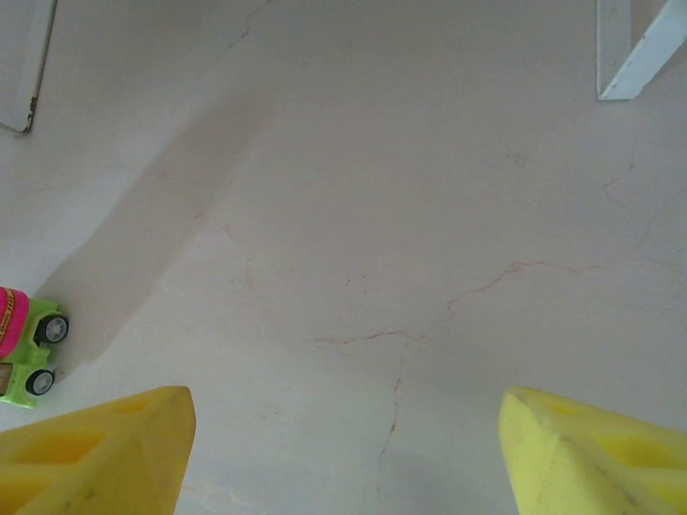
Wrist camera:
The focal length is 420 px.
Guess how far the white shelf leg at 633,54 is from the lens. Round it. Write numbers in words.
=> Thirteen centimetres.
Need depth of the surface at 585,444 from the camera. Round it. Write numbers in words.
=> Seven centimetres.
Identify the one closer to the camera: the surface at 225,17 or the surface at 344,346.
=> The surface at 344,346.
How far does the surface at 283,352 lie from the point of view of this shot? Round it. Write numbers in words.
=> Seventeen centimetres.
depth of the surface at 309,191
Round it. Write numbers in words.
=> Eighteen centimetres.
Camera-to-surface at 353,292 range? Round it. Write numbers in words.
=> Seventeen centimetres.
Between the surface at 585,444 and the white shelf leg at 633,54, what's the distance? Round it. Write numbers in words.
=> Thirteen centimetres.
